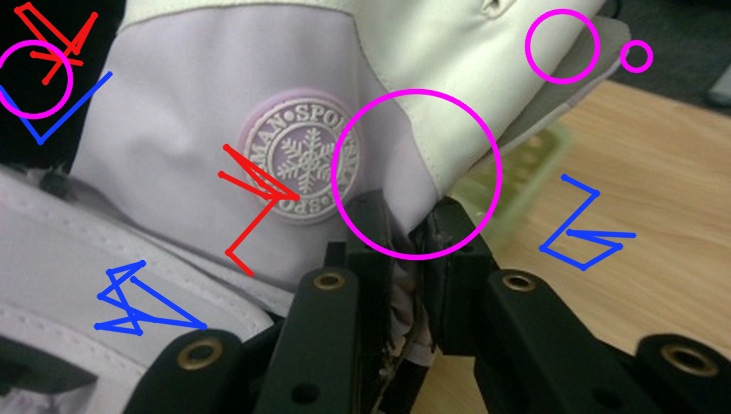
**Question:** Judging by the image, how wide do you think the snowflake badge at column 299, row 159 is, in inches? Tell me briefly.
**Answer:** I'd put it at 1 inch.

